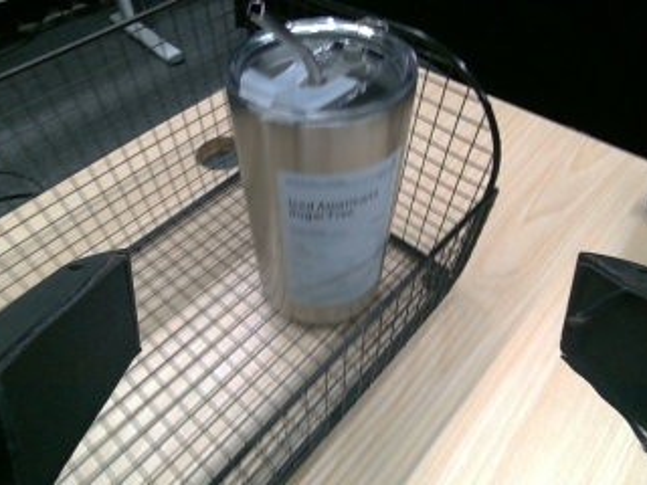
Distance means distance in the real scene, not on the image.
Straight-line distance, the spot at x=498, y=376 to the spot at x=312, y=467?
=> Approximately 13.3 centimeters.
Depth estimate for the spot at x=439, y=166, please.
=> I'd estimate 41.4 centimeters.
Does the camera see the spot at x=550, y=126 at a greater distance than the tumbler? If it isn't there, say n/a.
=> yes
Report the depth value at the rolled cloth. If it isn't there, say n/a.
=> n/a
